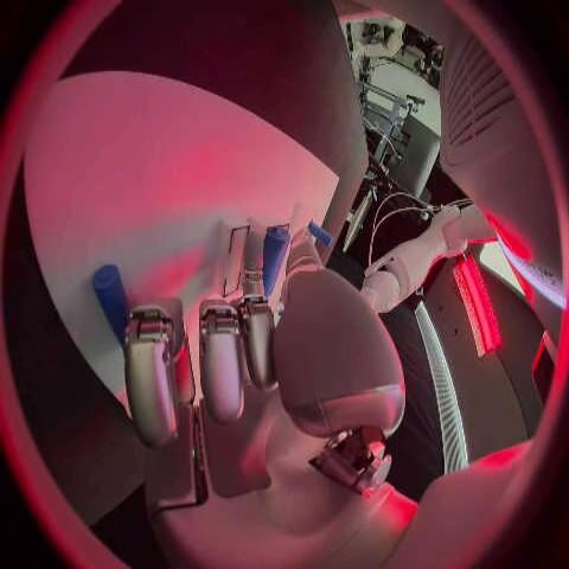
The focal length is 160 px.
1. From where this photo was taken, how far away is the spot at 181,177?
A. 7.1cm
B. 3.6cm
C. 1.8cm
A.
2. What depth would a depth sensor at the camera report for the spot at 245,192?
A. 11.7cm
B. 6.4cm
A.
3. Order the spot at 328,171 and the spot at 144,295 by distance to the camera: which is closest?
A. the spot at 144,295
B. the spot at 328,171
A.
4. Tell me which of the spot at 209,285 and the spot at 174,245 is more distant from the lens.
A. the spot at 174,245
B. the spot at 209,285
B.
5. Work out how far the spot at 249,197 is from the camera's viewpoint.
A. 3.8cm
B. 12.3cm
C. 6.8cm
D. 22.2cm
B.
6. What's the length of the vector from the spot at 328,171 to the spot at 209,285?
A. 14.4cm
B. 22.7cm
B.
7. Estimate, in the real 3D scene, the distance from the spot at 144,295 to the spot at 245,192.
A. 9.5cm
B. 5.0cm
A.
